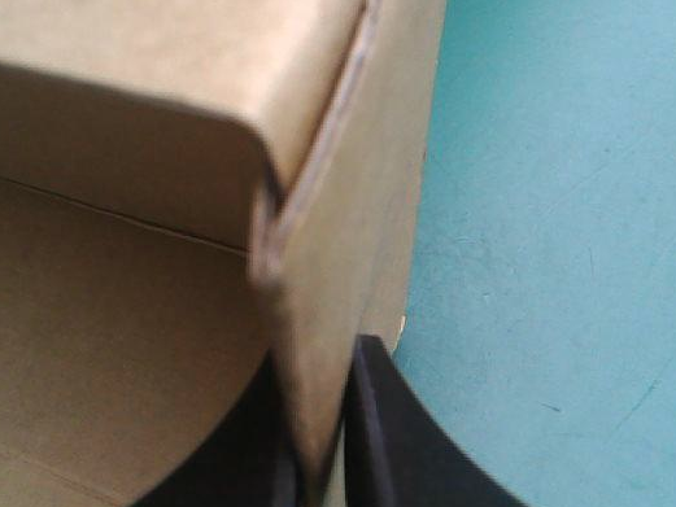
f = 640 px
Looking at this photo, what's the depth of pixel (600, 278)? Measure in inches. That's 10.7in.
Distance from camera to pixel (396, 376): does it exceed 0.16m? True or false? False.
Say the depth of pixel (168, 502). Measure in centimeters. Approximately 7.0cm.
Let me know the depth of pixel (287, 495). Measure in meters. 0.073m, roughly.
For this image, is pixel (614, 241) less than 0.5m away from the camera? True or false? True.
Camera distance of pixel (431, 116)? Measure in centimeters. It's about 31.0cm away.
